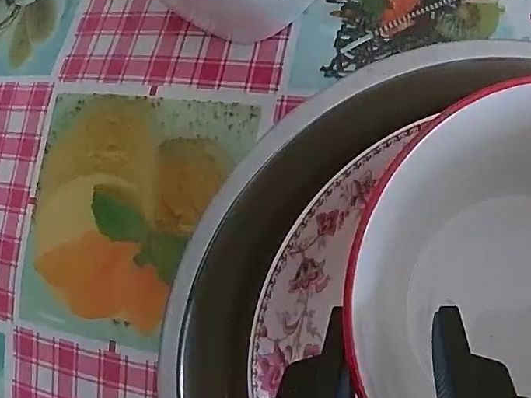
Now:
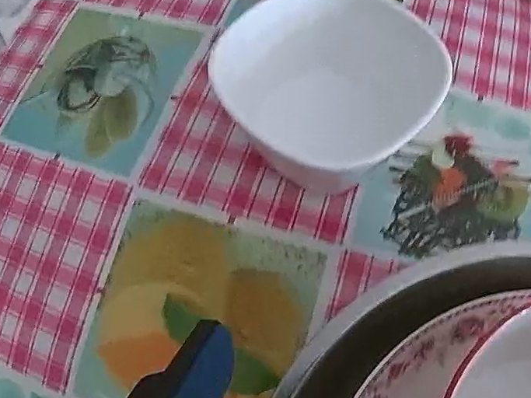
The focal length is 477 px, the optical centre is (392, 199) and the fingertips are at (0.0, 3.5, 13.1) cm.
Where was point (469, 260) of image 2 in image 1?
[407, 69]
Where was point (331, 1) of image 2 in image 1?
out of view
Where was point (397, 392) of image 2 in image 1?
[339, 253]
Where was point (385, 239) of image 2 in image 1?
[326, 77]
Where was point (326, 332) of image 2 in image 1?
[233, 180]
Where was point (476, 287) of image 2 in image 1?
[424, 103]
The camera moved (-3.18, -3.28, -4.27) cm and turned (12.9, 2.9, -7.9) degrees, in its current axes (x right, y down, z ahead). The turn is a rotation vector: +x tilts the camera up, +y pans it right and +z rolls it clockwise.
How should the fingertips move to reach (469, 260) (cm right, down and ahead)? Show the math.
Same point in image 1: (407, 69)
Lens distortion: small
With the camera's turn undone = (407, 69) rotated by (-12.9, -2.9, 7.9) degrees = (393, 181)
Parallax in y = 181 - 260 = -79 px
Pixels from centre = 181 - 199 = -18 px
Depth = (focal length · move down - pixels from centre · move ahead) / parallax = (477 · (-3.28) - (-18) · (-4.27)) / (-79) = (-1564.56 - 76.86) / (-79) = -1641.42 / (-79) = 20.8 cm
Right of the camera = (x - centre x) · depth / focal length = (469 - 392) · 20.8 / 477 = 3.4 cm
Down from the camera = (y - centre y) · depth / focal length = (260 - 199) · 20.8 / 477 = 2.7 cm
From the fingertips = (right, down, depth) - fingertips = (3.4, 2.7, 20.8) - (0.0, 3.5, 13.1) = (3.4, -0.8, 7.7) cm
Would closing now pinch that exact spot? no
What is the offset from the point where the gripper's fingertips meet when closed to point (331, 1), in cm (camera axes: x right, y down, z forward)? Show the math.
Same point in image 1: out of view, so can't triangulate
Depth ≈ 25.1 cm
Right of the camera ≈ -3.4 cm
Down from the camera ≈ -11.2 cm
From the fingertips = (right, down, depth) - fingertips = (-3.4, -11.2, 25.1) - (0.0, 3.5, 13.1) = (-3.4, -14.7, 12.0) cm
Would closing now pinch that exact spot? no
